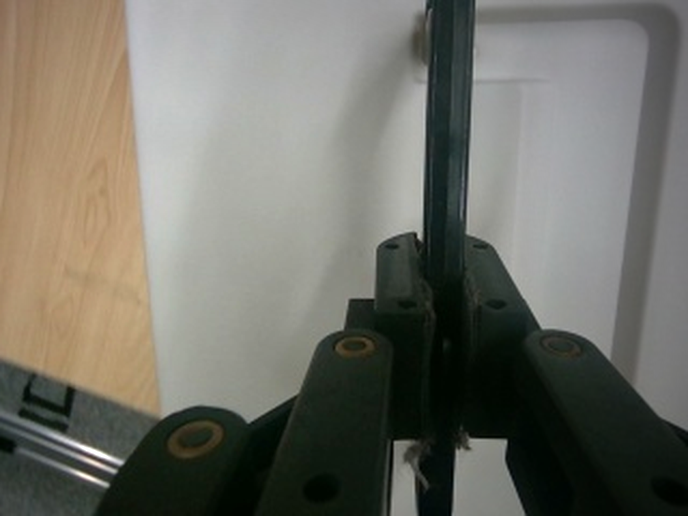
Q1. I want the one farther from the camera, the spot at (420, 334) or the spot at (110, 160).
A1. spot at (110, 160)

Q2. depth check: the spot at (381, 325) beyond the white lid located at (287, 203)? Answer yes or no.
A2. no

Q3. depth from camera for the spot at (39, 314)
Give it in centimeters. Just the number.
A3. 36.0

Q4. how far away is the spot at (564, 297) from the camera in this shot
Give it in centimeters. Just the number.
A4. 18.8

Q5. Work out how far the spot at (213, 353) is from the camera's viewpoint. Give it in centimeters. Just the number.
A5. 20.8

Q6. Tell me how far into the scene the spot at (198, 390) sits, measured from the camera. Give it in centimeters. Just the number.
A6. 21.3

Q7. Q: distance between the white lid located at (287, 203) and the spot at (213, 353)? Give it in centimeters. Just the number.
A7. 7.4

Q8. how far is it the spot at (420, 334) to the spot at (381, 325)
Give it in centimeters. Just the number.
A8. 0.7

